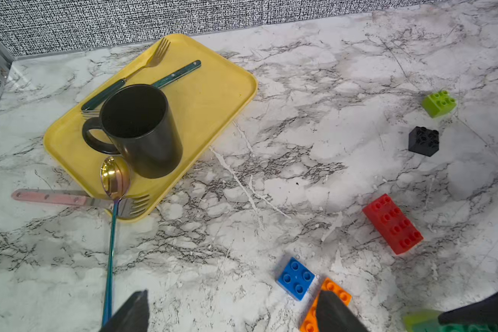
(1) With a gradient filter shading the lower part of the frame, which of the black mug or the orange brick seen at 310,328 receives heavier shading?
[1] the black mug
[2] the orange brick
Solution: [2]
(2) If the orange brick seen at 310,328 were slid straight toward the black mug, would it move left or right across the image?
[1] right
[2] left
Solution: [2]
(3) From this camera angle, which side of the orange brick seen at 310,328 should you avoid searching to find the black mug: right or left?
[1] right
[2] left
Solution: [1]
